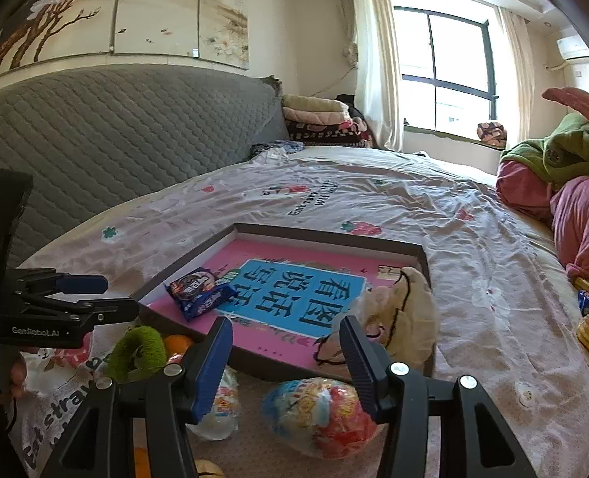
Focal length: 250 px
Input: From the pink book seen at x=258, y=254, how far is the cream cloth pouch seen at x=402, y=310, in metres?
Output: Taking depth into account, the pink book seen at x=258, y=254 and the cream cloth pouch seen at x=402, y=310 are 0.245 metres apart.
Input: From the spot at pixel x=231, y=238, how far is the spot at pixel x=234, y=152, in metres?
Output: Taking depth into account, the spot at pixel x=231, y=238 and the spot at pixel x=234, y=152 are 0.980 metres apart.
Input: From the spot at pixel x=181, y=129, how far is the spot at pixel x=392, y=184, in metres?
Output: Taking depth into account, the spot at pixel x=181, y=129 and the spot at pixel x=392, y=184 are 0.859 metres apart.
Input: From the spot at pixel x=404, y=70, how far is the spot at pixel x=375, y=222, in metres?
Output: Taking depth into account, the spot at pixel x=404, y=70 and the spot at pixel x=375, y=222 are 3.304 metres apart.
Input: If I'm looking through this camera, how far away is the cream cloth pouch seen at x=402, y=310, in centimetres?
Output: Seen from the camera, the cream cloth pouch seen at x=402, y=310 lies at a depth of 16.4 centimetres.
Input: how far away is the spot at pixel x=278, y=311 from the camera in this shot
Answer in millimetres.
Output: From the viewpoint of this photo, the spot at pixel x=278, y=311 is 246 millimetres away.
